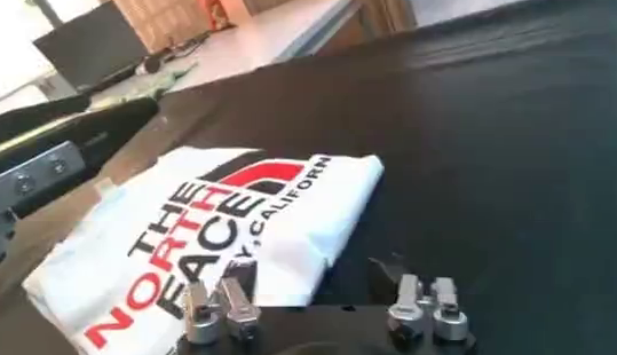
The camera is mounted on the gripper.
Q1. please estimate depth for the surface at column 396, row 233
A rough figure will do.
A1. Approximately 25 centimetres.

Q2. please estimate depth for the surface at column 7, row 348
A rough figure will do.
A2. Approximately 32 centimetres.

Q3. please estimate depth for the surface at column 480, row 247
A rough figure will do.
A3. Approximately 21 centimetres.

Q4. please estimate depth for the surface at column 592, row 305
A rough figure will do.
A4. Approximately 16 centimetres.

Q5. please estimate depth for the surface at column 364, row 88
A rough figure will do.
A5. Approximately 44 centimetres.

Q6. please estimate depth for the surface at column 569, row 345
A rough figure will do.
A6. Approximately 16 centimetres.

